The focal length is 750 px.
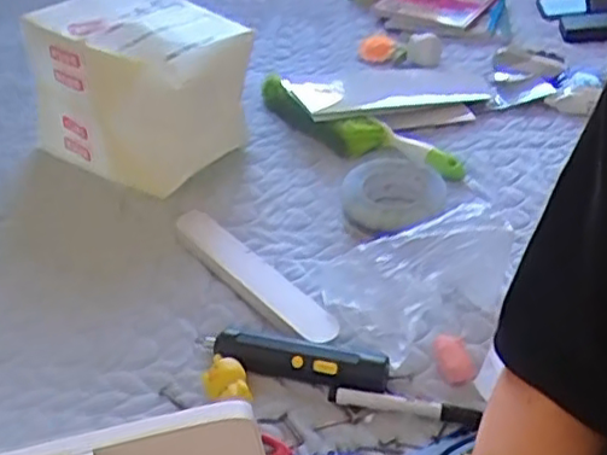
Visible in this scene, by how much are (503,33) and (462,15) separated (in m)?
0.092

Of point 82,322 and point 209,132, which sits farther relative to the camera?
point 209,132

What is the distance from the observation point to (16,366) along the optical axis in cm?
69.8

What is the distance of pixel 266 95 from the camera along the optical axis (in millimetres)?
1118

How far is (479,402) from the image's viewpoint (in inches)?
25.50

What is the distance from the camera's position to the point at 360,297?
2.403 ft

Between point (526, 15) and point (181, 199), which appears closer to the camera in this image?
point (181, 199)

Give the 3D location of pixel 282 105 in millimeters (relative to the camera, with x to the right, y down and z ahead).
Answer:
(-31, -185, 1138)

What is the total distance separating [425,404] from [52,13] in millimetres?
636

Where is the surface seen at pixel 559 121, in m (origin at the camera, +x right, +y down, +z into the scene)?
(0.356, -0.148, 1.028)

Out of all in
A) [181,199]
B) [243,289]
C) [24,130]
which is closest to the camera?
[243,289]

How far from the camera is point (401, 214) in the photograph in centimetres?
82.1

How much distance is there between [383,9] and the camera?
1311 mm

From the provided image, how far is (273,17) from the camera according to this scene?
4.843 ft

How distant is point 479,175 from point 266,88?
1.173 feet

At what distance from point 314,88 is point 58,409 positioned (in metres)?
0.634

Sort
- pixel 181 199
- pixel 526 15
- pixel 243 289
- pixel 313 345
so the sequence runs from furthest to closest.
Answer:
pixel 526 15 > pixel 181 199 > pixel 243 289 > pixel 313 345

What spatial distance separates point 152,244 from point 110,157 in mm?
155

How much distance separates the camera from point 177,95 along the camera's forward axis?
875mm

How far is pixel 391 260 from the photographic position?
709mm

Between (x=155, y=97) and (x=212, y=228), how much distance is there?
0.571 ft

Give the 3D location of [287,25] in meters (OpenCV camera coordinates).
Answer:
(-0.028, -0.362, 1.350)

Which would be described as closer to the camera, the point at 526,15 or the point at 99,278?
the point at 99,278
